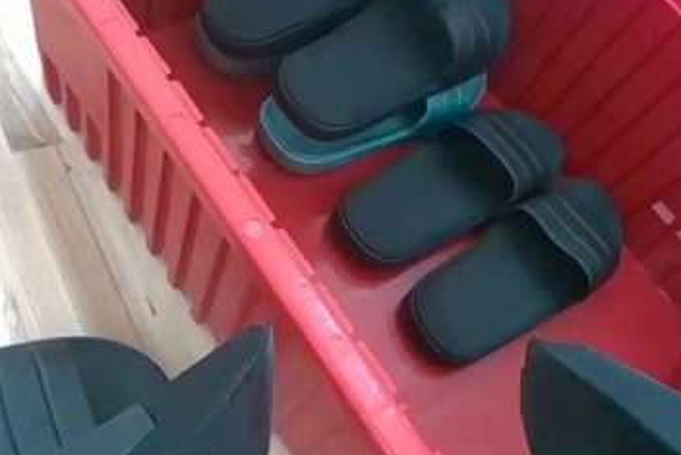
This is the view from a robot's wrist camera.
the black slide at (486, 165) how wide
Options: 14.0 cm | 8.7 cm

8.7 cm

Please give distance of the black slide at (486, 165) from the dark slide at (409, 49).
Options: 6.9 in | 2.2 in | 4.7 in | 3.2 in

4.7 in

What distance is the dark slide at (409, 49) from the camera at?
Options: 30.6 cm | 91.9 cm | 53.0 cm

53.0 cm

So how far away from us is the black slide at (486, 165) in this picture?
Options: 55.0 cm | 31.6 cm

55.0 cm

